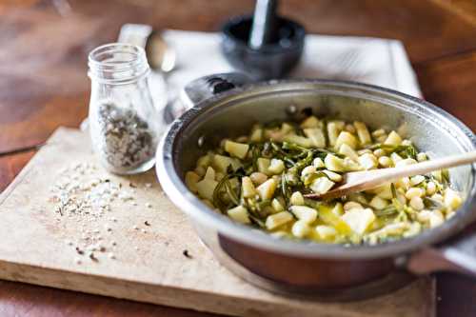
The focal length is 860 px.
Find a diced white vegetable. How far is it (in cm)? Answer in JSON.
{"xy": [359, 220], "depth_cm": 66.1}
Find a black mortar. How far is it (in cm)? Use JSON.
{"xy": [267, 51], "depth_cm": 89.5}
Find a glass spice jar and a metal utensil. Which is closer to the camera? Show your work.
Glass spice jar: pixel (123, 108), depth ≈ 75.6 cm
Metal utensil: pixel (150, 46), depth ≈ 96.0 cm
Depths: 75.6 < 96.0
Closer: glass spice jar
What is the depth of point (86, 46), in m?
1.017
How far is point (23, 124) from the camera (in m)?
0.855
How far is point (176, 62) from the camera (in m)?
0.959
